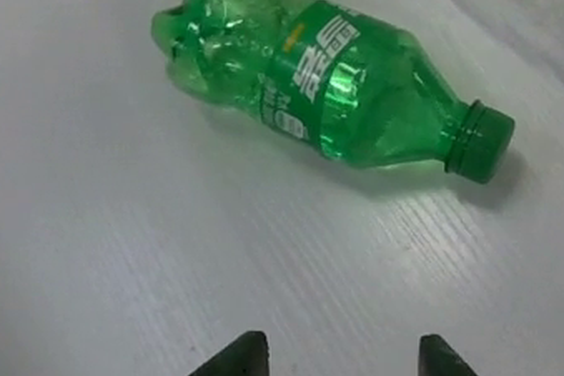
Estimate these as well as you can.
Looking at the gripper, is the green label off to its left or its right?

left

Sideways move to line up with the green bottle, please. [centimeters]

left by 0.6

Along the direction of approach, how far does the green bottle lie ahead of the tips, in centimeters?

13.8

